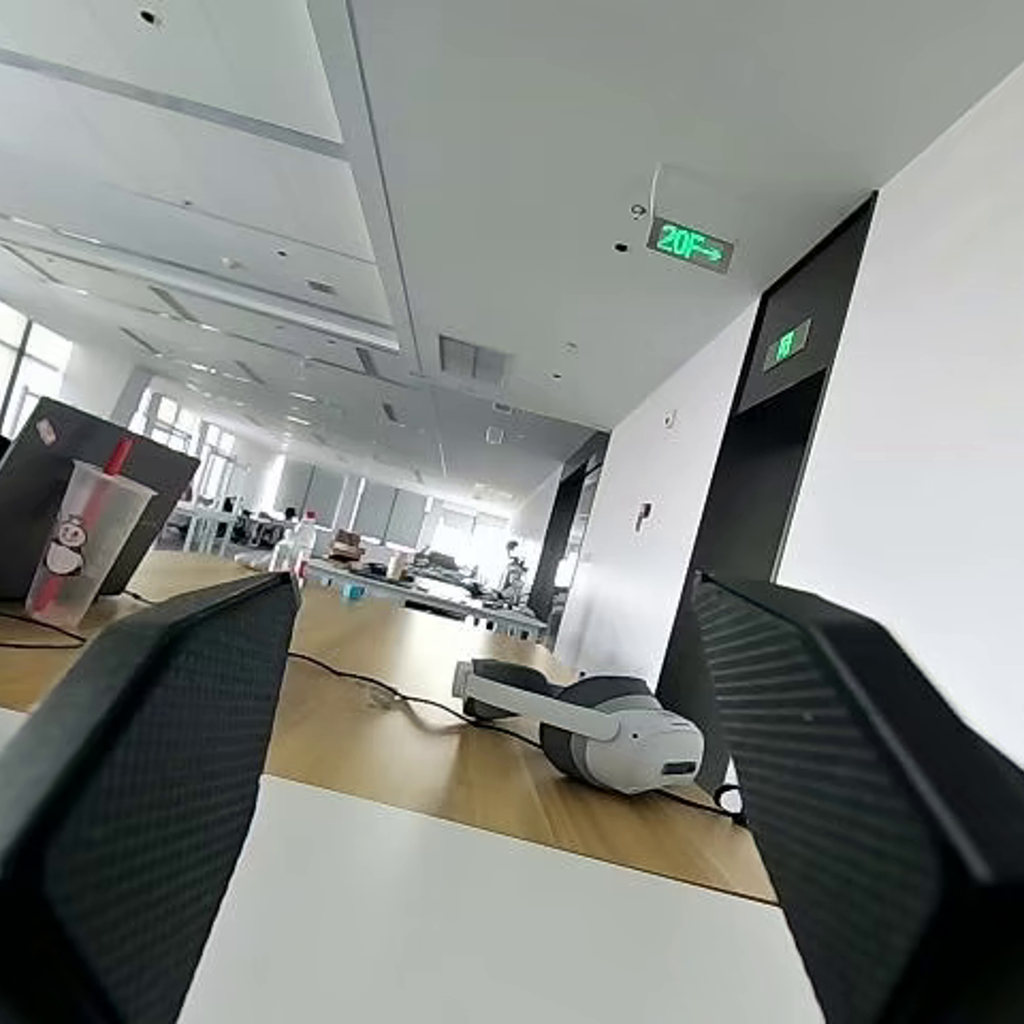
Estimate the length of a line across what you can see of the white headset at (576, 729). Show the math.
Actual size ≈ 9.7 cm
Opposite edges: (571, 777), (583, 678)
Size in the image = √((583 − 571)² + (777 − 678)²) = 100 px
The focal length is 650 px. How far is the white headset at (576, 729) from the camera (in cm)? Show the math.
Distance = focal length × actual size ÷ size in the image = 650 × 9.7 ÷ 100 = 63.0 cm
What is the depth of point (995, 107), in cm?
172.4
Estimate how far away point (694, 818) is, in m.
0.617
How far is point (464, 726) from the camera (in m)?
0.726
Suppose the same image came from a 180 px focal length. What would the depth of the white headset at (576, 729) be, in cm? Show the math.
Distance = focal length × actual size ÷ size in the image = 180 × 9.7 ÷ 100 = 17.5 cm
